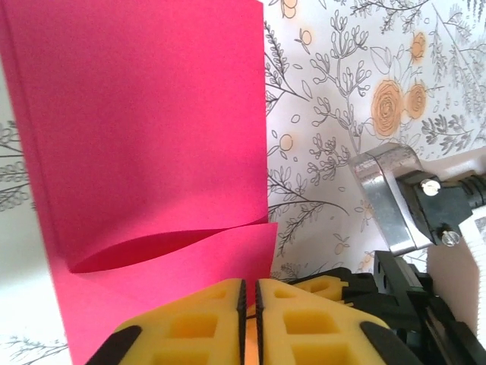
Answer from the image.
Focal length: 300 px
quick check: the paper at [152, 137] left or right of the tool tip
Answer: Left, no doubt.
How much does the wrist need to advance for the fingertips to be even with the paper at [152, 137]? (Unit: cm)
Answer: Approx. 4.2 cm.
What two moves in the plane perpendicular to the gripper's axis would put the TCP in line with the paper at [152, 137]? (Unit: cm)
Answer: Move 3.8 cm to the left and 3.7 cm up.
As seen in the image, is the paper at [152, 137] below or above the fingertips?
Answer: The paper at [152, 137] appears above the fingertips in the image.
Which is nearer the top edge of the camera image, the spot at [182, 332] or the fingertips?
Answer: The fingertips are nearer the top of the camera image than the spot at [182, 332].
